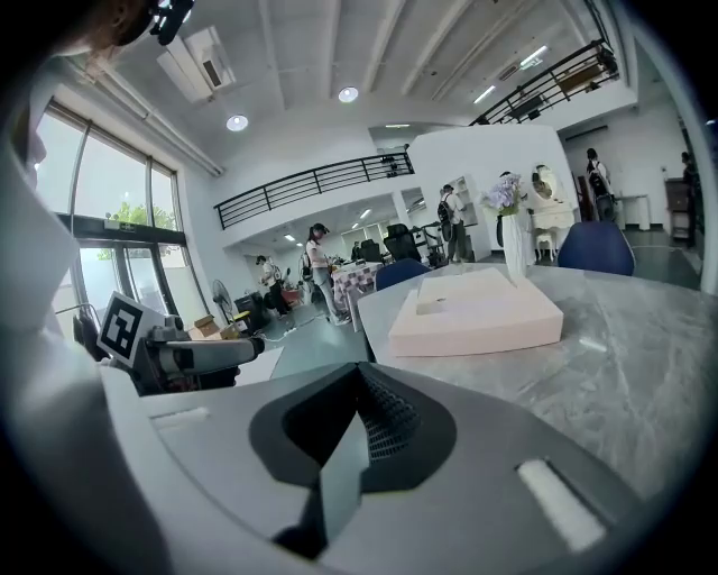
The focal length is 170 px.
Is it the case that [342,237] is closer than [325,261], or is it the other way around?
[325,261]

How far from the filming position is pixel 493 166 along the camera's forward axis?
2401 millimetres

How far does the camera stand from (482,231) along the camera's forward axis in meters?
3.15

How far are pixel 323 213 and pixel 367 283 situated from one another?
12.324 ft

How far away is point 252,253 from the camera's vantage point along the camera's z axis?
5.50 meters

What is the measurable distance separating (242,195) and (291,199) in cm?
146.8

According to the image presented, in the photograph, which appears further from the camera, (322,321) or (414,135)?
(414,135)

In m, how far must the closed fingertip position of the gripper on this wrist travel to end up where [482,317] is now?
0.28

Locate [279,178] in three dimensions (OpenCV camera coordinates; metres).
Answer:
(-2.292, -2.946, 4.152)

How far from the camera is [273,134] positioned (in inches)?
150.78

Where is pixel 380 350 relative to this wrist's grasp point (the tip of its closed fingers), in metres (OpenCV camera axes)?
(0.056, 0.111, 0.275)

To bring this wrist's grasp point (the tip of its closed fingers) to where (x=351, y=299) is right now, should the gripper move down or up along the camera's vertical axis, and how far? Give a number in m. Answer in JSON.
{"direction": "down", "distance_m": 0.161}

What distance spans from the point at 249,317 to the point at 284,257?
3.57 m

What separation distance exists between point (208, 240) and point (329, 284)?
363.6cm

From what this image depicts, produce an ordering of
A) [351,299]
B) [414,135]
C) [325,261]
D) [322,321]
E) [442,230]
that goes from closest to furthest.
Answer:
[351,299] < [325,261] < [322,321] < [442,230] < [414,135]

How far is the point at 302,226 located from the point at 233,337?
3.90m

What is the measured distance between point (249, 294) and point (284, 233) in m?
2.53

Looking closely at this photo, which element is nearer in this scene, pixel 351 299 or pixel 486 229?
pixel 351 299

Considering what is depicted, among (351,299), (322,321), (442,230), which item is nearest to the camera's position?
(351,299)

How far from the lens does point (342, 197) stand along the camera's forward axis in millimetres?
4545

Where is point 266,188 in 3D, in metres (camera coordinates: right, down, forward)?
(-2.679, -2.661, 4.142)

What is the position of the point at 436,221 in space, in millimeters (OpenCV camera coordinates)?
(2147, -1662, 4377)

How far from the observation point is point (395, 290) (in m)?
0.82

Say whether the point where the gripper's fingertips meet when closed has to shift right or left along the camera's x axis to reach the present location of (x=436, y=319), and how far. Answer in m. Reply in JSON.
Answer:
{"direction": "right", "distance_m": 0.163}

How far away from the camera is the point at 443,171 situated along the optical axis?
3571 mm

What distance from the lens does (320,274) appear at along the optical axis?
2378 mm

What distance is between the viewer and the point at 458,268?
800 mm
